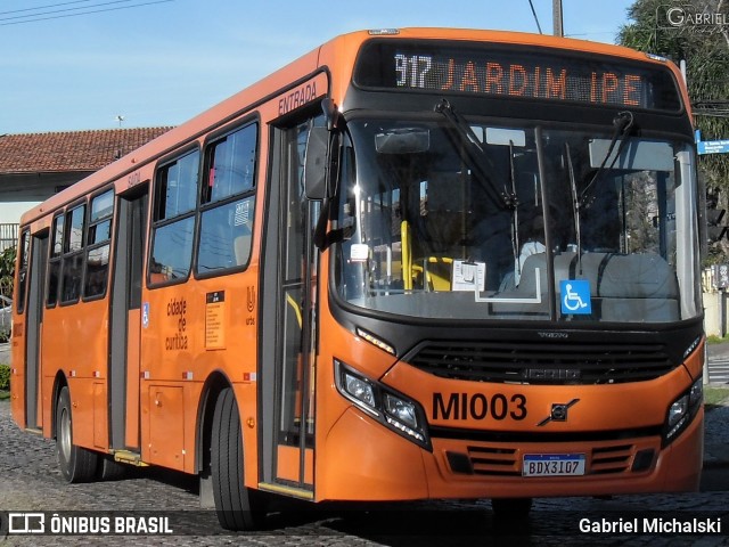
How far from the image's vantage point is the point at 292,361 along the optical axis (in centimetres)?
828

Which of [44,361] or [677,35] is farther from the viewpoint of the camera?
[677,35]

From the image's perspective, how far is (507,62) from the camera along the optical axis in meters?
7.94

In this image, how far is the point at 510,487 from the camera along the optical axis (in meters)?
7.29

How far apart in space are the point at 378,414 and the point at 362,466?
0.31m

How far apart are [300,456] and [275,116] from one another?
2.35 meters

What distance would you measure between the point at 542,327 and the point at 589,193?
0.96 m

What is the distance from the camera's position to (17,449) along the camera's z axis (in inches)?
704

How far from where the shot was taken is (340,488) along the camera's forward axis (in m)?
7.27

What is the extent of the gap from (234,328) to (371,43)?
2.49m

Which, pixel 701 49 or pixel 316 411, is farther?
pixel 701 49

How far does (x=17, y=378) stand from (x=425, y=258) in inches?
441

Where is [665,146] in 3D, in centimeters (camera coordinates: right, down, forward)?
(193, -81, 816)

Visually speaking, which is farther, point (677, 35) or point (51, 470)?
point (677, 35)

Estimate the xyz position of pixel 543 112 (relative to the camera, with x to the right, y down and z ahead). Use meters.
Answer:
(1.10, -0.99, 7.84)

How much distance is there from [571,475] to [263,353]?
2.33 m

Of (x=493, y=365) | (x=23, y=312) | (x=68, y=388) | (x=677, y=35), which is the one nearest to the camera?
(x=493, y=365)

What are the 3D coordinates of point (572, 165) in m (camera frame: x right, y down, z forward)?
(1.27, -0.66, 7.78)

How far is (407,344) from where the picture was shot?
718cm

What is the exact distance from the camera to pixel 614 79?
26.9 feet

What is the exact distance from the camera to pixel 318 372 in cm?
757

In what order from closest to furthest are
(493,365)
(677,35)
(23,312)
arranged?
(493,365)
(23,312)
(677,35)

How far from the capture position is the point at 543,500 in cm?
1149
